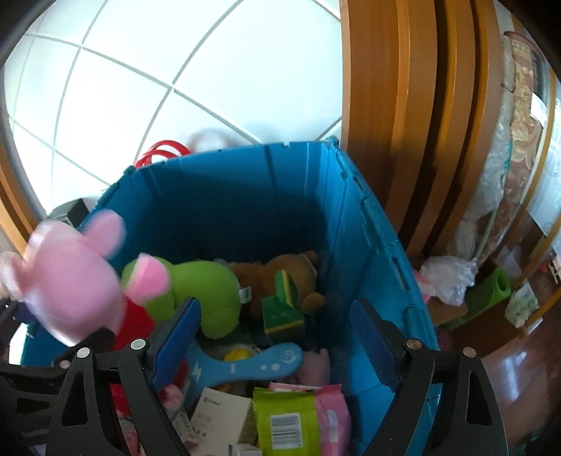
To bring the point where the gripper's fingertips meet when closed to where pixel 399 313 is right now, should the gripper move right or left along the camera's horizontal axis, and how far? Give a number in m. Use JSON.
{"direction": "right", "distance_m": 0.083}

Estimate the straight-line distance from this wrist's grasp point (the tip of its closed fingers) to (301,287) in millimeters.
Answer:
250

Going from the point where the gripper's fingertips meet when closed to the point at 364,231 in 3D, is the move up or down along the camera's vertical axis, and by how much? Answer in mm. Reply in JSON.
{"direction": "up", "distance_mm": 43}

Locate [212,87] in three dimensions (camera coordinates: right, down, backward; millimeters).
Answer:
(-163, -386, -435)

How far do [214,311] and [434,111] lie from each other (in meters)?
0.639

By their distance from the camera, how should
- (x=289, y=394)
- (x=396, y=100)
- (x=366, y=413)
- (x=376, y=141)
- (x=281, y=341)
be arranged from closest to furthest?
1. (x=366, y=413)
2. (x=289, y=394)
3. (x=281, y=341)
4. (x=396, y=100)
5. (x=376, y=141)

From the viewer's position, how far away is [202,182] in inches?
14.98

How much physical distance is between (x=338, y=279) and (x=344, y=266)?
2.9 cm

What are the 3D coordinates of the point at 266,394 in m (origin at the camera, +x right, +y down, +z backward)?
(-0.010, 0.158, -0.178)

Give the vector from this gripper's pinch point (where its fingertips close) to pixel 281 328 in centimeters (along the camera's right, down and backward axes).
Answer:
(0.5, 7.0, -11.4)

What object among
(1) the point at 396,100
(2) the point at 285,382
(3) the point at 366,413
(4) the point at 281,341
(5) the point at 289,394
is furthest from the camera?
(1) the point at 396,100

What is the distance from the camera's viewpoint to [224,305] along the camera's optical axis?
0.304m

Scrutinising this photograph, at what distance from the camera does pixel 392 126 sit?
0.410 m

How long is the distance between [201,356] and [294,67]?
2.068 ft

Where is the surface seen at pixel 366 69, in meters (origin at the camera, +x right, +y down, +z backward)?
(0.189, -0.357, -0.319)

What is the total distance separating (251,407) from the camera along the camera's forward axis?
17.9 cm

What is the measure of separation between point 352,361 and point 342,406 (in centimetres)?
5.2

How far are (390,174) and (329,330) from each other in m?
0.415

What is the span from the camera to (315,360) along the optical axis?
0.924ft

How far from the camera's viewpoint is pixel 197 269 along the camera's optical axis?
30.9cm

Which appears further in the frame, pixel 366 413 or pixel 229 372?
pixel 229 372

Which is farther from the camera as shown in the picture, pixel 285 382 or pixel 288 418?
pixel 285 382

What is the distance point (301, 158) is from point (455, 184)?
53.2cm

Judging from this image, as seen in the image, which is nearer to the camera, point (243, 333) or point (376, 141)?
point (243, 333)

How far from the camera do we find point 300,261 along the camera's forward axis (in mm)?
407

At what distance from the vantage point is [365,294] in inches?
7.21

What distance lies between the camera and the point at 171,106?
1.489ft
